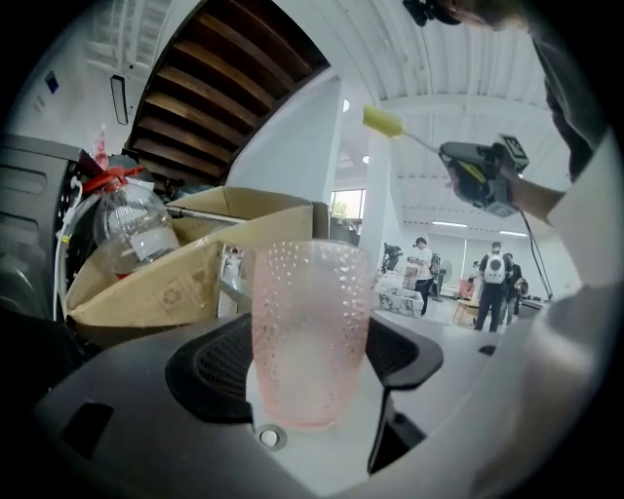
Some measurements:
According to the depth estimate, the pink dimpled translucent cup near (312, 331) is 0.2 ft from the camera.
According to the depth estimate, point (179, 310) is 0.7 ft from the camera.
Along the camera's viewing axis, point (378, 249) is 4.7 ft out.
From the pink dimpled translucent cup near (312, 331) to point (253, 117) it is 6.3 ft.
